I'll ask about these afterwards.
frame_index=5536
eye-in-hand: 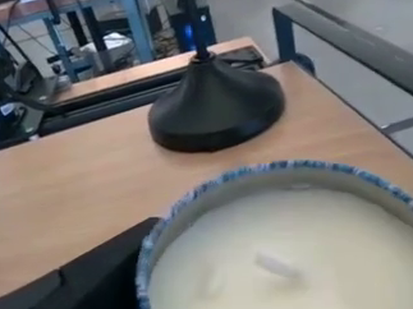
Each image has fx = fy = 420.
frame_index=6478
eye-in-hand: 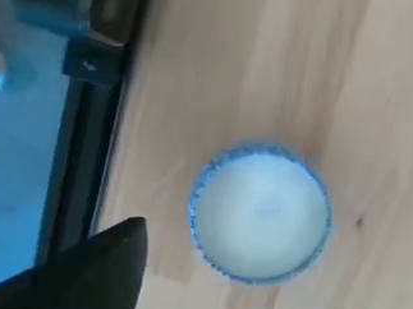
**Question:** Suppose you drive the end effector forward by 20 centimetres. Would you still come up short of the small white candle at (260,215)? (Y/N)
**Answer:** N

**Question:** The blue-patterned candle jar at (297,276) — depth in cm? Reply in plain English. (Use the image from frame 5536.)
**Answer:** The z-distance from the camera to the blue-patterned candle jar at (297,276) is 8.1 centimetres.

